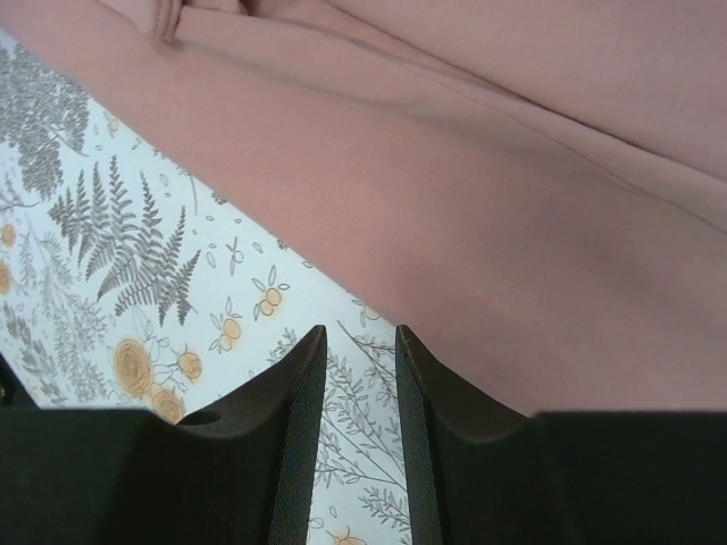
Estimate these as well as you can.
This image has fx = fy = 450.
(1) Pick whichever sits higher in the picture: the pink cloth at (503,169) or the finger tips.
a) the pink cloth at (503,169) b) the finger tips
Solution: a) the pink cloth at (503,169)
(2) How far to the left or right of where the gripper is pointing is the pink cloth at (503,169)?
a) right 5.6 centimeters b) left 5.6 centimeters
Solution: a) right 5.6 centimeters
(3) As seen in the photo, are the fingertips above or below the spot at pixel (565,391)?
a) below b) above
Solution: b) above
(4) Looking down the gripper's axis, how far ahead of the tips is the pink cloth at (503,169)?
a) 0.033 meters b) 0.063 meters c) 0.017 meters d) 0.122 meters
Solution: b) 0.063 meters
